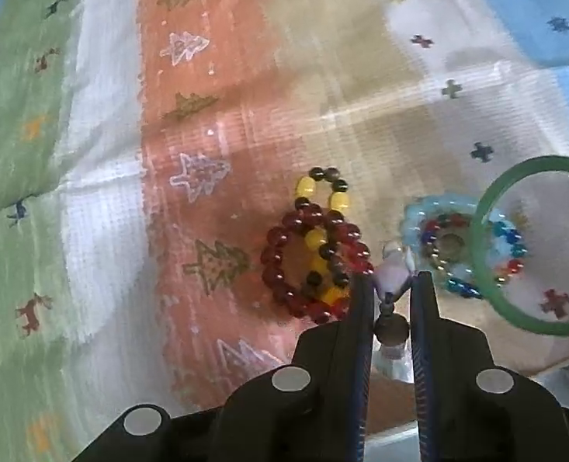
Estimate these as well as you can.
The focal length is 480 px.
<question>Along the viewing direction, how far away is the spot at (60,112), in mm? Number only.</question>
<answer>363</answer>
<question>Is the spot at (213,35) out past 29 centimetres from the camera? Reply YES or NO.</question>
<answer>YES</answer>
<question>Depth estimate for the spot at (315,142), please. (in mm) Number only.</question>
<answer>325</answer>
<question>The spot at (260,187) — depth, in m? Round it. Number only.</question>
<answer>0.32</answer>
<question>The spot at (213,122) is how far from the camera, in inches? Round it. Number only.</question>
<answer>13</answer>
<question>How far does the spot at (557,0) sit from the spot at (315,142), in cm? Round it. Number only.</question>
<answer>29</answer>
